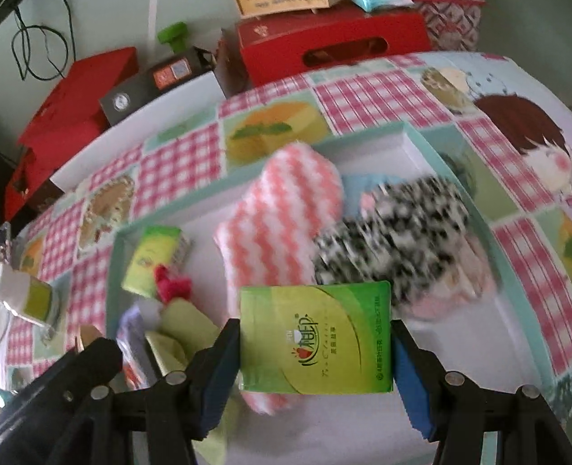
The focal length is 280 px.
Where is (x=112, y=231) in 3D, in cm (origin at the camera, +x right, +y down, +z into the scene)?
(-21.3, -0.5, 29.2)

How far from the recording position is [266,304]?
107 mm

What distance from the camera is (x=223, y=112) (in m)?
0.337

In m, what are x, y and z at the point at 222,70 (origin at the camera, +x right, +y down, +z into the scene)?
(-0.110, -0.269, 0.394)

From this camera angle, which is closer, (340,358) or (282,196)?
(340,358)

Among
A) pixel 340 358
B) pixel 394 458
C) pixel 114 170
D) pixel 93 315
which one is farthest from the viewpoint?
pixel 114 170

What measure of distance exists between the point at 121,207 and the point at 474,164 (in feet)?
1.290

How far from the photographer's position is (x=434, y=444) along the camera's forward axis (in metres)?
0.111

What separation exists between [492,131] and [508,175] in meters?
0.061

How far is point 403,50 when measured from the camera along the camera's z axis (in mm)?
383

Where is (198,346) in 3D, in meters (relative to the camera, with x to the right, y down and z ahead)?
(-0.061, 0.076, 0.170)

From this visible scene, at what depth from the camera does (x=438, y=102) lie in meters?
0.251

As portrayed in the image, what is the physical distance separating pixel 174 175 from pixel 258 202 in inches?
6.34

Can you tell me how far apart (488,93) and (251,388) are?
373mm

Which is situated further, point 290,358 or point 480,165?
point 480,165

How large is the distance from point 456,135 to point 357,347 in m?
0.236

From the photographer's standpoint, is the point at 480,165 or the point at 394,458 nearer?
the point at 394,458

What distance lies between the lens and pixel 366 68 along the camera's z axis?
0.314 metres

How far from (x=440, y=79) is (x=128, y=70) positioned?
23.34 inches

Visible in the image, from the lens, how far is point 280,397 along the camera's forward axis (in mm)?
138

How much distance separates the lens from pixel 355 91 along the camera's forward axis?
0.290 metres

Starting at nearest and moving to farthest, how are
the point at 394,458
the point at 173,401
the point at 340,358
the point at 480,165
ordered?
the point at 173,401, the point at 340,358, the point at 394,458, the point at 480,165

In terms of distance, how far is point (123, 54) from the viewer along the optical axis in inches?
18.12
